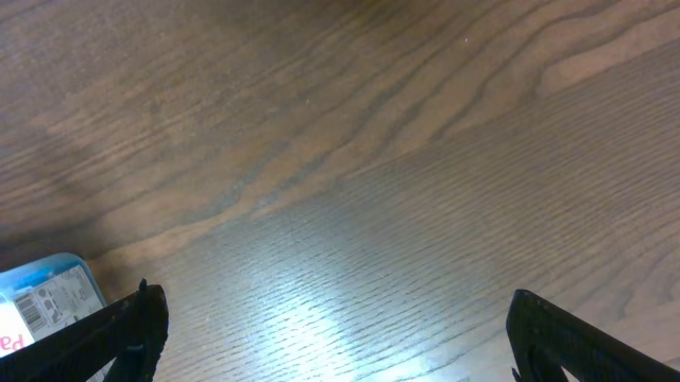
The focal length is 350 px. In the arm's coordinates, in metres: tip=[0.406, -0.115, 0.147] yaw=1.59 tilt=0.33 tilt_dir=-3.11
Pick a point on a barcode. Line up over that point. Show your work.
Barcode: pixel (29, 312)
Going straight down, the gripper lands at: (338, 215)
Error right in the picture: about -0.187 m
Error up in the picture: about -0.052 m
Picture right, in the arm's axes = (cos(yaw), sin(yaw)) = (cos(1.59), sin(1.59)) = (-0.019, 1.000)
Picture up, in the arm's axes = (-sin(yaw), cos(yaw)) = (-1.000, -0.019)
Move = error right * picture right + error up * picture up = -0.187 * (-0.019, 1.000) + (-0.052) * (-1.000, -0.019) = (0.056, -0.186) m
Goal = tip + move = (0.406, -0.115) + (0.056, -0.186) = (0.462, -0.301) m
Length of the move = sqrt(0.056^2 + (-0.186)^2) = 0.194 m
Lined up to begin with (within 0.02 m)? 0.194 >= 0.02, so no
